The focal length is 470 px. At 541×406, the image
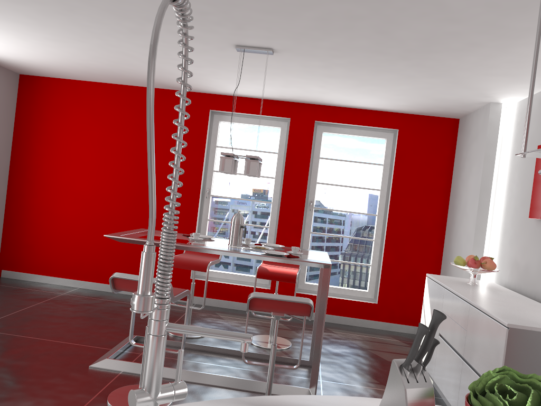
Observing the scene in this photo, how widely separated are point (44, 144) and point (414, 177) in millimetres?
4634

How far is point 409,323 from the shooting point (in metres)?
5.60

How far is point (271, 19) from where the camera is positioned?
10.2 feet

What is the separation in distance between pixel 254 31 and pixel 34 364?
2918 mm

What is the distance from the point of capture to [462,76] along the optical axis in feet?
12.7

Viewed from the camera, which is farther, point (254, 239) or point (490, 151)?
point (254, 239)

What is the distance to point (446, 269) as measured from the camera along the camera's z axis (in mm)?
5354

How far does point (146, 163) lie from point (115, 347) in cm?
257

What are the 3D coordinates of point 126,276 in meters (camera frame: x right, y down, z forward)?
(-0.88, 0.45, 2.85)

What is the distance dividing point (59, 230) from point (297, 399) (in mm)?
5389

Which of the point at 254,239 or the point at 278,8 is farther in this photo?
the point at 254,239

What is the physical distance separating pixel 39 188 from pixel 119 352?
10.1 feet

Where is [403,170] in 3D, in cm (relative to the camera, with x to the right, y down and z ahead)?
(159, -39, 559)

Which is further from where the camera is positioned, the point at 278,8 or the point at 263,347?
the point at 263,347

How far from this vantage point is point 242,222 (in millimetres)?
3760

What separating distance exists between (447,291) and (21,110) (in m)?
5.44

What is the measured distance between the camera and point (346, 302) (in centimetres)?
566

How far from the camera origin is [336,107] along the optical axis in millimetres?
5653

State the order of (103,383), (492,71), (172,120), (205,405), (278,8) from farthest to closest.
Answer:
(172,120), (492,71), (103,383), (278,8), (205,405)

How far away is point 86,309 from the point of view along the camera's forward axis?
5.00m

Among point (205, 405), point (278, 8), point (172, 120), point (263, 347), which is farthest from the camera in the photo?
point (172, 120)

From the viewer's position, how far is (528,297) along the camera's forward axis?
3814 mm

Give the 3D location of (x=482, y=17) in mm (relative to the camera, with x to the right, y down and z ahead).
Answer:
(1226, -1070, 2708)
